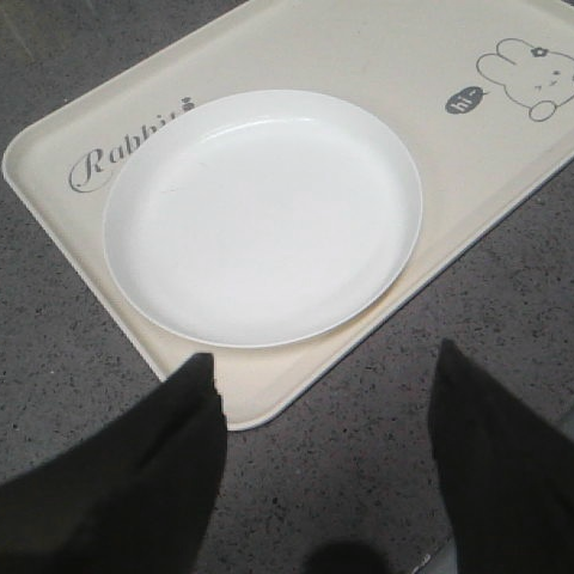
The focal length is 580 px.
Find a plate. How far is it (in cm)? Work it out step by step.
Location: (263, 218)
Edges: (104, 234), (421, 203)
Size in the image = √((421 - 104)² + (234 - 203)²) = 319 px
Physical size ≈ 18.2 cm
Depth = focal length × physical size / size in the image = 580 × 18.2 / 319 = 33.1 cm
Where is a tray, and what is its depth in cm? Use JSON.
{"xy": [494, 90], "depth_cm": 40.0}
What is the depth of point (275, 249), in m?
0.341
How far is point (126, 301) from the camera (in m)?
0.329
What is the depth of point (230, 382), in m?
0.302
